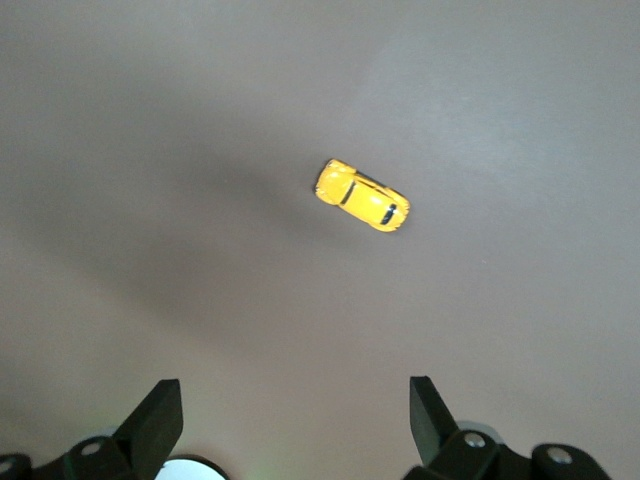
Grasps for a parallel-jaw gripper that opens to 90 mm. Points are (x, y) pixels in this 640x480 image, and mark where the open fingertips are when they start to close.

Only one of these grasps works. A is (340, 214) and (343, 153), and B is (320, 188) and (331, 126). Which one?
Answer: A

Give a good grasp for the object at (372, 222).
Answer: [[349, 220], [376, 171]]

